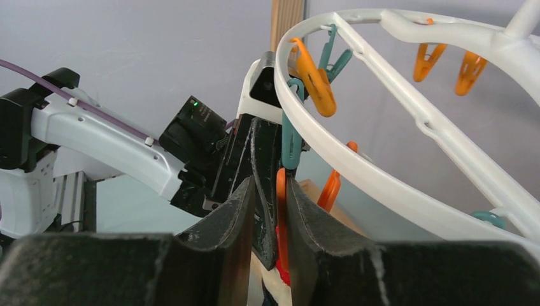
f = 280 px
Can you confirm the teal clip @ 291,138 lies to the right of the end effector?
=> Yes.
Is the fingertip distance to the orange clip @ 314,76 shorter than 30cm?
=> Yes.
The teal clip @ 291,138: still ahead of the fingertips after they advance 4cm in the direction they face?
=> Yes.
